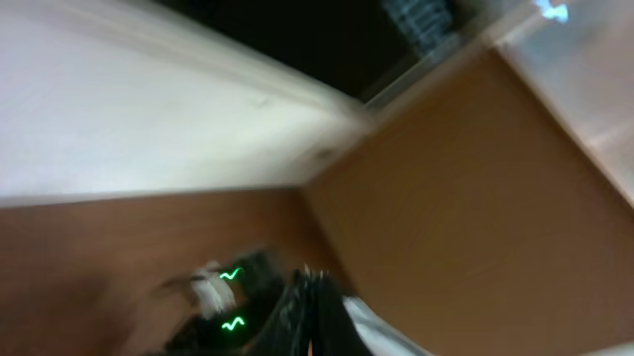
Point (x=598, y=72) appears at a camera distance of 31.6 inches.
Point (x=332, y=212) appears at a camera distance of 46.8 inches.
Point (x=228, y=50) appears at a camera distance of 20.2 inches.
